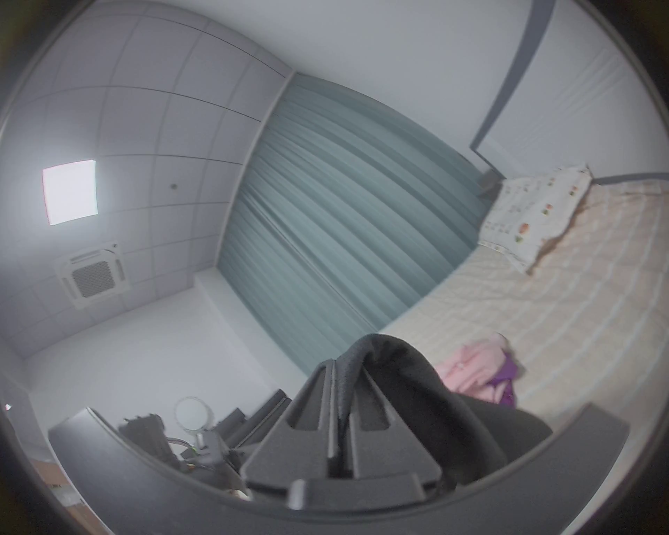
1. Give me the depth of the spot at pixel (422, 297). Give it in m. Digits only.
1.54
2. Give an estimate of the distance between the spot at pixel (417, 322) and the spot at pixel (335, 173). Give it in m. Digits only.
1.46
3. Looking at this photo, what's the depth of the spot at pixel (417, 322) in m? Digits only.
0.97
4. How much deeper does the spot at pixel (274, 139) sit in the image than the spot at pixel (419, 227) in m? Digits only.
0.39
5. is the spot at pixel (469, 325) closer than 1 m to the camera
Yes
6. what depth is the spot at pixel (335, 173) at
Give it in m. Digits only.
1.61
